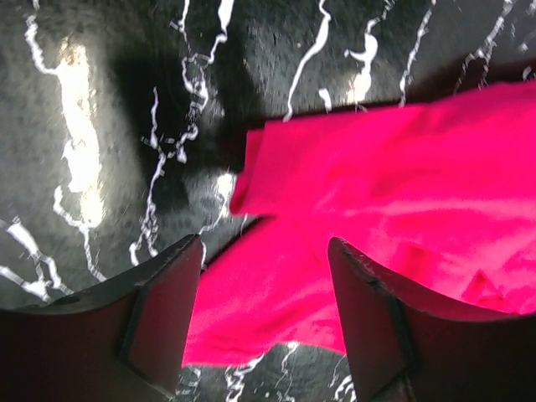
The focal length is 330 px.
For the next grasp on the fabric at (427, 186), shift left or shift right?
Easy: right.
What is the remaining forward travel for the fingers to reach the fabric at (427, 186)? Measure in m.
0.029 m forward.
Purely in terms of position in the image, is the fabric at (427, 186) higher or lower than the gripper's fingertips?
In the image, the fabric at (427, 186) appears higher than the gripper's fingertips.
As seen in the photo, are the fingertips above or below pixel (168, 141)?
The fingertips appear below pixel (168, 141) in the photo.
